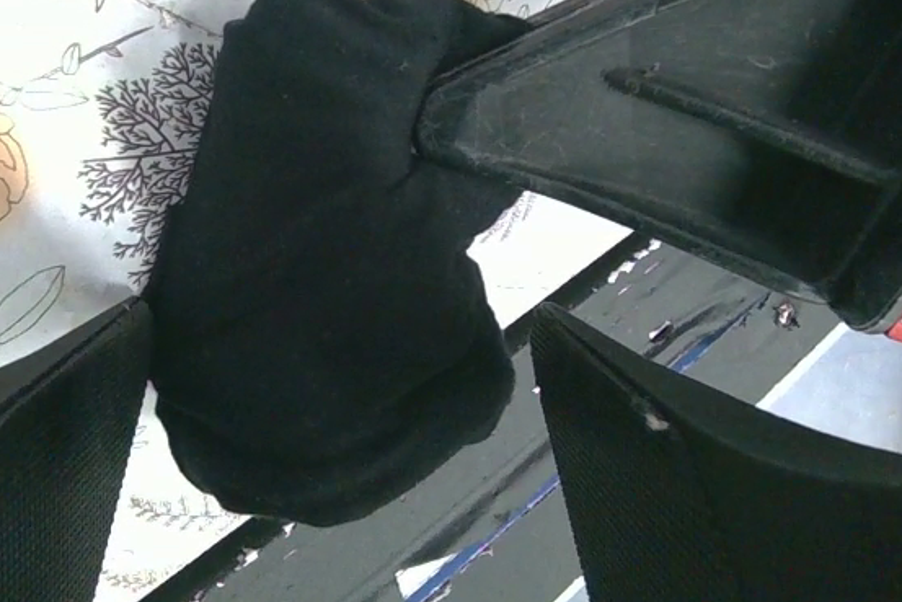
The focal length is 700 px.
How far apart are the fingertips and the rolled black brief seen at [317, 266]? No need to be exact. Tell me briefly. Straight-line range from the fingertips to the rolled black brief seen at [317, 266]: 2 centimeters.
